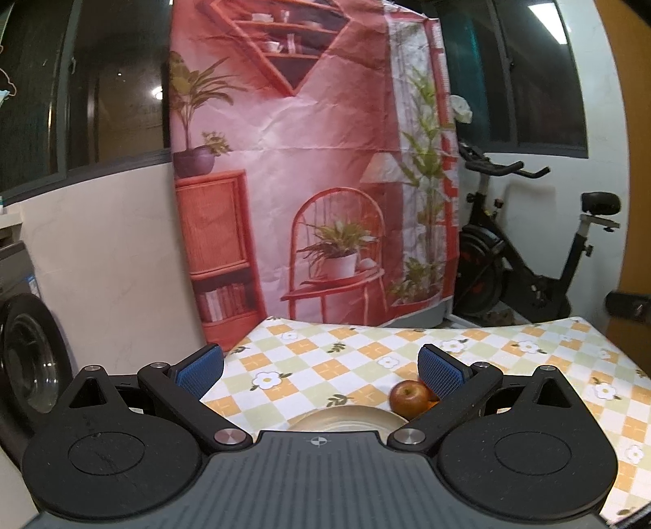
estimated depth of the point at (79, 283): 0.957 m
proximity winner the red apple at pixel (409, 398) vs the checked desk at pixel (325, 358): the red apple
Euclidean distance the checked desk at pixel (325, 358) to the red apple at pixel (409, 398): 0.253 m
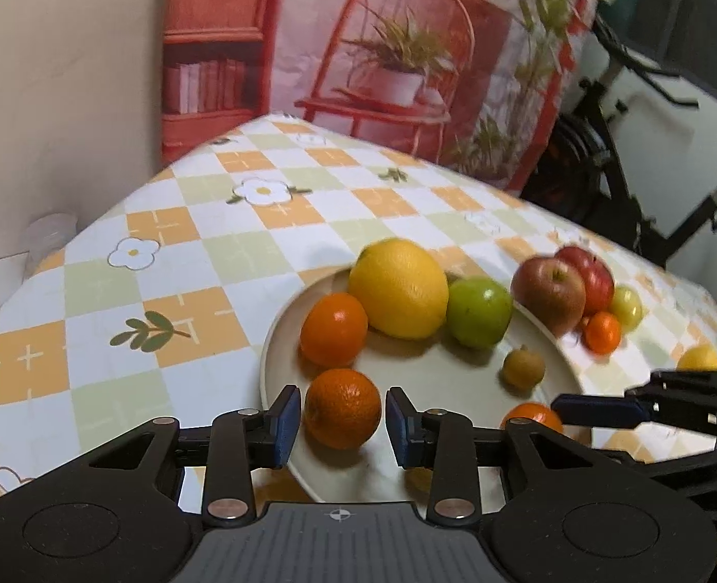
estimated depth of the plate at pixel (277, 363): 0.191 m
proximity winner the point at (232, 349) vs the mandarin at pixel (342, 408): the mandarin at pixel (342, 408)
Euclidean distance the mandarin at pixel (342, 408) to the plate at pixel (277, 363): 0.060 m
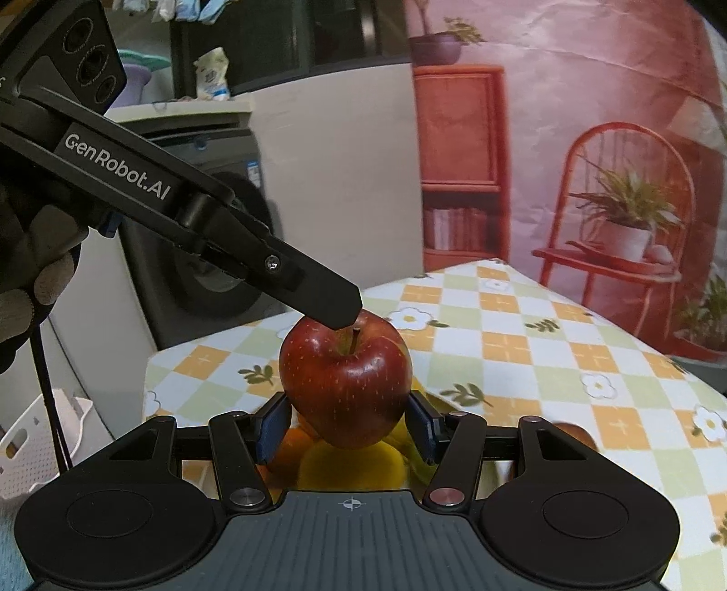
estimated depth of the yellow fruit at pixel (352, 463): 0.171 m
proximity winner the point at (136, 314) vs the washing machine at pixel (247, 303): the point at (136, 314)
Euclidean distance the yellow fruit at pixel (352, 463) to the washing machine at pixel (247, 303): 1.043 m
